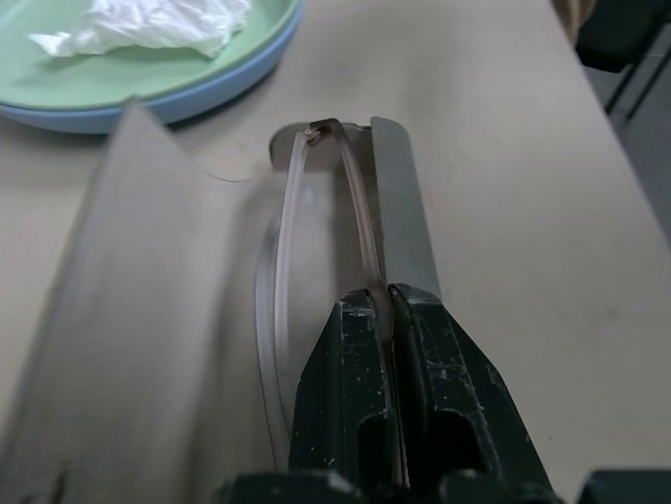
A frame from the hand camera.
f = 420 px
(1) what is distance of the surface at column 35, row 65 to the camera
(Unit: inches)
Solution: 8.9in
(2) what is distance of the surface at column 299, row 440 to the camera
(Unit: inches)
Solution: 2.4in
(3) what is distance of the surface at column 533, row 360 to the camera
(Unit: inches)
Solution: 5.1in
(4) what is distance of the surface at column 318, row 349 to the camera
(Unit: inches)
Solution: 3.0in
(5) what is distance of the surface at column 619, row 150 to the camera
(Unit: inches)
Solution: 7.1in
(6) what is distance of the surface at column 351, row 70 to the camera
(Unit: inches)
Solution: 8.5in
